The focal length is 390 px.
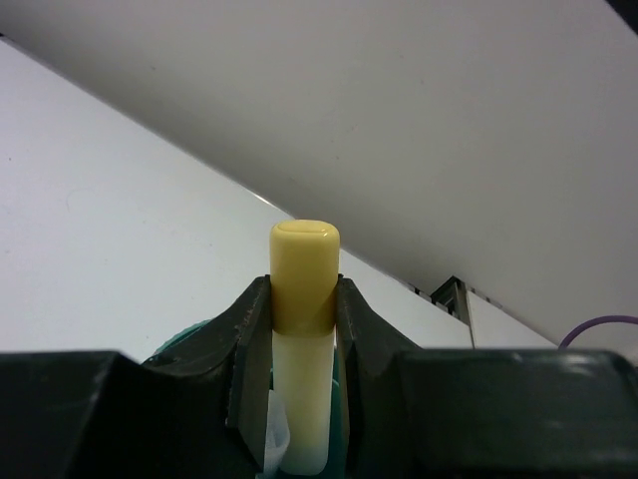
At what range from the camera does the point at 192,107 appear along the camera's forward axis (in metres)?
0.49

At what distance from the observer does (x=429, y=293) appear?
0.59m

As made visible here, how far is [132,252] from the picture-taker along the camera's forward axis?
1.054 ft

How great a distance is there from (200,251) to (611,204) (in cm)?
48.3

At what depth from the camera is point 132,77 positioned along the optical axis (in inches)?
19.19

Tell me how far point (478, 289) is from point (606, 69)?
1.023 ft

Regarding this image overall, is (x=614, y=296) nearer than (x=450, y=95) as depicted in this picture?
No

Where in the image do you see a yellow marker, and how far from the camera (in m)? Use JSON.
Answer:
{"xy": [304, 254], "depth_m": 0.130}

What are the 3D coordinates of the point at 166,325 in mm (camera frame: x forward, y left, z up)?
(293, 117, -65)

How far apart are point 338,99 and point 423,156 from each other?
0.12m

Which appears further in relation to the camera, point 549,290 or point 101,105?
point 549,290

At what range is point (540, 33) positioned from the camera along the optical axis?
0.39m

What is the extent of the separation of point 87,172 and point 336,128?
274mm

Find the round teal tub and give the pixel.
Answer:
(337,431)

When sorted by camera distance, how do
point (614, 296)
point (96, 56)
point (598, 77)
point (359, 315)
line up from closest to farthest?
point (359, 315) → point (598, 77) → point (96, 56) → point (614, 296)

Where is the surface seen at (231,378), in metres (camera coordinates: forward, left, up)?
(0.079, 0.019, -0.028)

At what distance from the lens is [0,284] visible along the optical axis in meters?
0.25

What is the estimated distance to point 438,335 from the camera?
467 mm

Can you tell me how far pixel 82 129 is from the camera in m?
0.39
